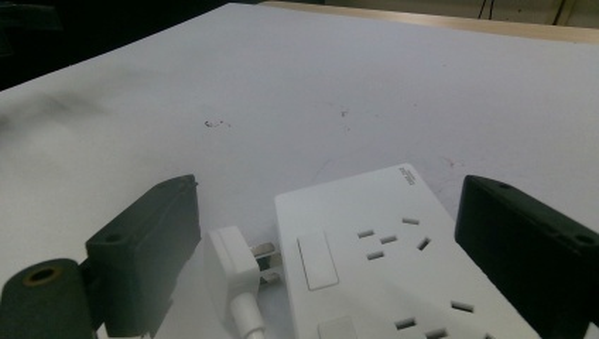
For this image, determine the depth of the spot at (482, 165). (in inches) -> About 8.1 inches.
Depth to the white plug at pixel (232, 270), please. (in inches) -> Its depth is about 5.3 inches.
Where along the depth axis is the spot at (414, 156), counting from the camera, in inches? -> About 8.8 inches.
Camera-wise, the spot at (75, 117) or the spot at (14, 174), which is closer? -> The spot at (14, 174), it seems.
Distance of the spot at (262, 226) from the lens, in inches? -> It's roughly 7.7 inches from the lens.
